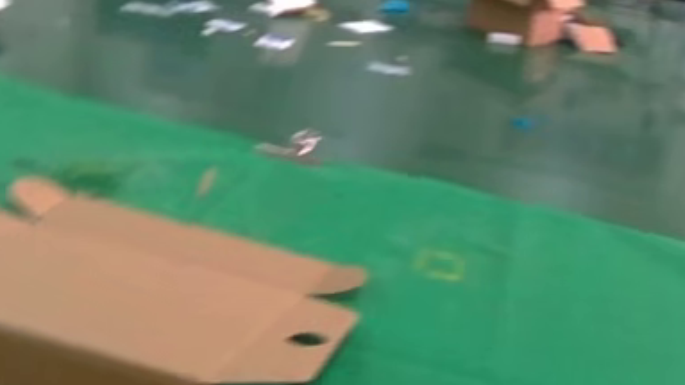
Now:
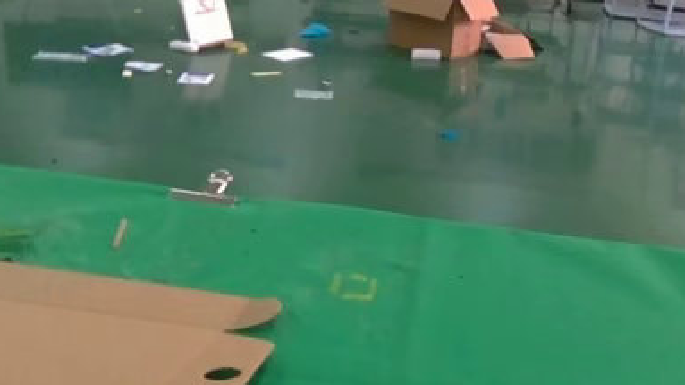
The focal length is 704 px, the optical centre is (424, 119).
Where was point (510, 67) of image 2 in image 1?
[587, 59]
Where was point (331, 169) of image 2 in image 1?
[400, 145]
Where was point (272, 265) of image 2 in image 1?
[357, 233]
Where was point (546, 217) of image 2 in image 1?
[614, 216]
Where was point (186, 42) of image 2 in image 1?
[268, 5]
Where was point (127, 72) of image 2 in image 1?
[209, 30]
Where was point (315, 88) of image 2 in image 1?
[389, 63]
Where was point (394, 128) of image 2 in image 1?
[465, 110]
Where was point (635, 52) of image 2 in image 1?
out of view
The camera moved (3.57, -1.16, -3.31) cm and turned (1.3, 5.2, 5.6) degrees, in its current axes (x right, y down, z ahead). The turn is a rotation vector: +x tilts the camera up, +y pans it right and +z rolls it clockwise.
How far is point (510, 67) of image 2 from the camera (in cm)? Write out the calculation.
In image 1: (587, 59)
Lens distortion: small
With the camera's turn undone = (587, 59) rotated by (-1.3, -5.2, -5.6) degrees = (515, 64)
Disparity in x = 515 − 510 = 5 px, too small to triangulate
Depth ≈ 433.6 cm
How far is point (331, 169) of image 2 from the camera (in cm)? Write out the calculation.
In image 1: (400, 145)
Lens distortion: small
With the camera's turn undone = (400, 145) rotated by (-1.3, -5.2, -5.6) degrees = (339, 167)
Disparity in x = 339 − 331 = 8 px, too small to triangulate
Depth ≈ 277.0 cm
